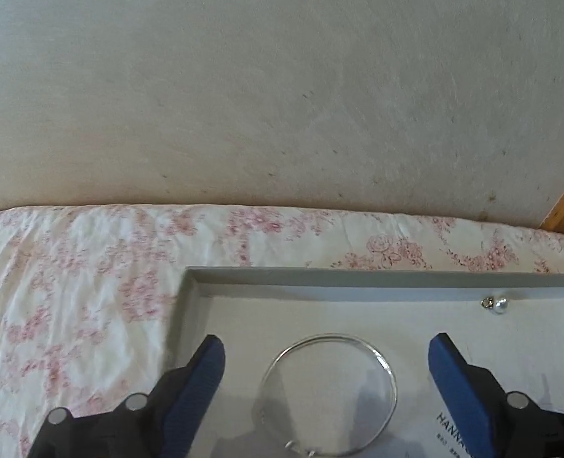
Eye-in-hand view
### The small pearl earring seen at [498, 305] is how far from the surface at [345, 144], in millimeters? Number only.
155

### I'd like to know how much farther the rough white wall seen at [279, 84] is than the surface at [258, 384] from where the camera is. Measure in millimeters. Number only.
32

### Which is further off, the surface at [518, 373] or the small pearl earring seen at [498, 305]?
small pearl earring seen at [498, 305]

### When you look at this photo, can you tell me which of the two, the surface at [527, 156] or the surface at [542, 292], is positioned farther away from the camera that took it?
surface at [527, 156]

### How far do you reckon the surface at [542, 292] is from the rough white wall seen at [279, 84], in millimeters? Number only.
235

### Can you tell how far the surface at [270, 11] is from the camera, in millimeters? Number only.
146

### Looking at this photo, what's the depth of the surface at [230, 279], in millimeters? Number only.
175

